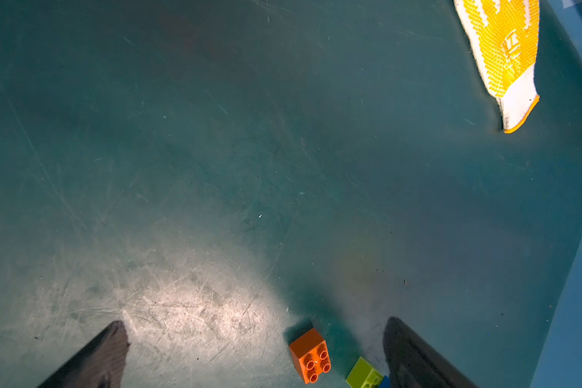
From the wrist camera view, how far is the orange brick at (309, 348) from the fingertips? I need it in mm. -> The orange brick at (309, 348) lies roughly 189 mm from the fingertips.
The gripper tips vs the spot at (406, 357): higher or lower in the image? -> In the image, the gripper tips appear higher than the spot at (406, 357).
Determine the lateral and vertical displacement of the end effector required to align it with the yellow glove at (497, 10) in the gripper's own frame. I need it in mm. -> Aligning the claw with the yellow glove at (497, 10) in the end effector's frame takes 270 mm to the right and 110 mm up.
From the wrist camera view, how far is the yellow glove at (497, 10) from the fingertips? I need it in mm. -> The yellow glove at (497, 10) lies roughly 397 mm from the fingertips.
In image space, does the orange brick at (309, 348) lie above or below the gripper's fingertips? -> The orange brick at (309, 348) appears below the gripper's fingertips in the picture.
